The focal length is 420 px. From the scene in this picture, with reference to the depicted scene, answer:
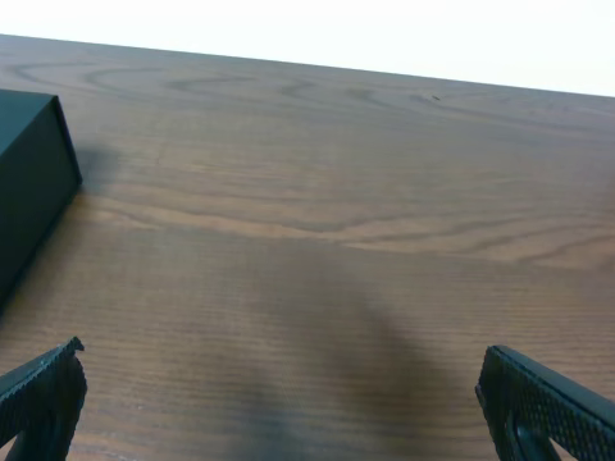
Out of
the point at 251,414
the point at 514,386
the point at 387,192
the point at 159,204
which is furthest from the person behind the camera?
the point at 387,192

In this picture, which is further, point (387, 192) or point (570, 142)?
point (570, 142)

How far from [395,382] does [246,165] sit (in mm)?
233

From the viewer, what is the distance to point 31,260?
0.280 meters

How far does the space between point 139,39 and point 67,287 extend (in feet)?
1.368

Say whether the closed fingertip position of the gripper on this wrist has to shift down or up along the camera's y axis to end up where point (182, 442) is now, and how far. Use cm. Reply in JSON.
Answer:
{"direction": "down", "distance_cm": 7.6}

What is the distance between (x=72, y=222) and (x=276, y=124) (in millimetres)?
230

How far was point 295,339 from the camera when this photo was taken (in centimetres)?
26.6

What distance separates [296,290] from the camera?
0.294 meters

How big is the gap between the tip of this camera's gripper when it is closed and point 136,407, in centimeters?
16.5

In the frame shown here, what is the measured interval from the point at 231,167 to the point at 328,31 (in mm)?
276

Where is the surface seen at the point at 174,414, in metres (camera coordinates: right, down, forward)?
(-0.072, 0.100, 0.221)

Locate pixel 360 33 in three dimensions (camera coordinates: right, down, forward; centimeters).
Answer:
(6.9, -25.9, 55.0)

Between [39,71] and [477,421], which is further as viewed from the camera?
[39,71]

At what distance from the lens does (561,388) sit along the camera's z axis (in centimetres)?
7.4

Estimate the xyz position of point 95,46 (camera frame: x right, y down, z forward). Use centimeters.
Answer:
(-28.8, -25.0, 54.1)

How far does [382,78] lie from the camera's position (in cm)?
57.2

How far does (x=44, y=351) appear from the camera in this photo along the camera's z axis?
0.235 metres

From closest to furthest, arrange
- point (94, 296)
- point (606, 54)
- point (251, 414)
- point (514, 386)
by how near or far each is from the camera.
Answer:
point (514, 386), point (251, 414), point (94, 296), point (606, 54)

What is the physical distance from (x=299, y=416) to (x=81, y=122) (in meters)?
0.360

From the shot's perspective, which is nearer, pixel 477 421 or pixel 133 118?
pixel 477 421

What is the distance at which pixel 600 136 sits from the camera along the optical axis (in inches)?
20.59

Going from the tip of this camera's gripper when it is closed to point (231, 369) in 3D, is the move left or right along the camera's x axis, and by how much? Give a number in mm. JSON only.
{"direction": "left", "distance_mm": 39}

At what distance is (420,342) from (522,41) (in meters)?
0.475

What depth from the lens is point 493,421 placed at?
93 mm

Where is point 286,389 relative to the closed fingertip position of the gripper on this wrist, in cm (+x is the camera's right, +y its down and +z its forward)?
(-0.6, 5.8, 14.7)

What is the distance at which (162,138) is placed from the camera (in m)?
0.405
